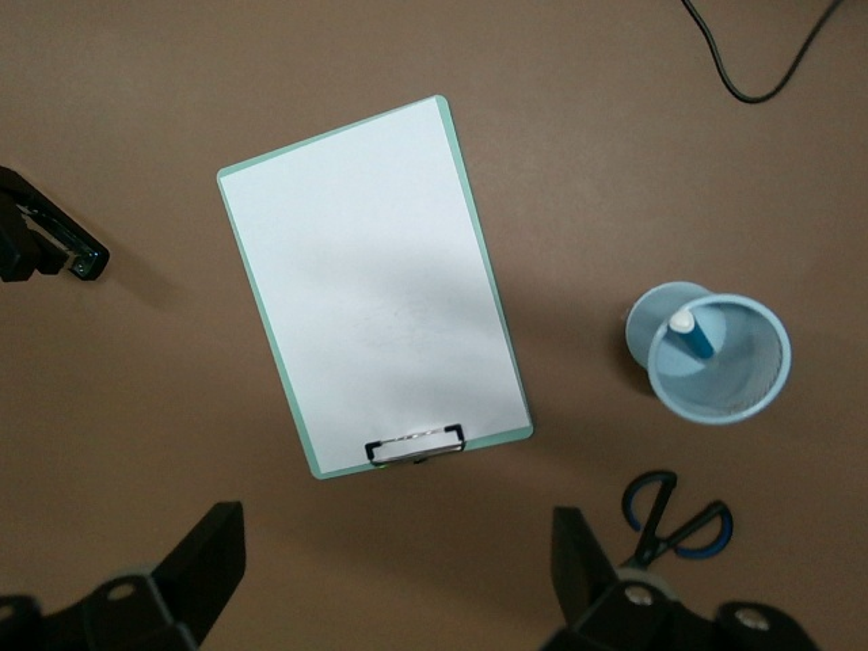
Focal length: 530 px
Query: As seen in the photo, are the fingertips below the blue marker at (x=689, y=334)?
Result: Yes.
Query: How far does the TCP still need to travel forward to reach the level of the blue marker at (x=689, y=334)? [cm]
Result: Something like 18.8 cm.
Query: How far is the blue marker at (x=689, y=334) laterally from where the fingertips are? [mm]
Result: Around 181 mm right.
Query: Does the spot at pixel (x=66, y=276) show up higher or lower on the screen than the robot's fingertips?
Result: In the picture, the spot at pixel (x=66, y=276) appears higher than the robot's fingertips.
